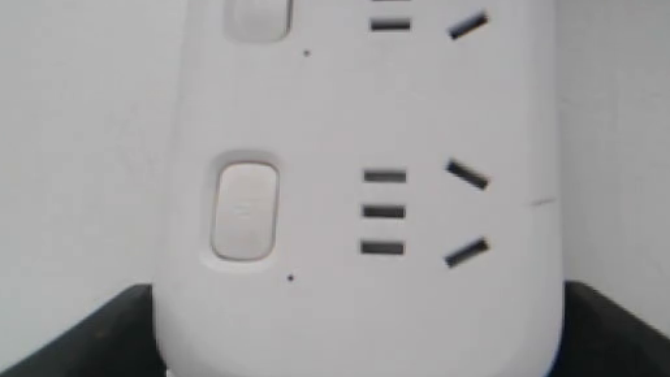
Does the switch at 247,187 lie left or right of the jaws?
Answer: Pretty sure it's left.
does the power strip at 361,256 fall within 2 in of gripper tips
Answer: yes
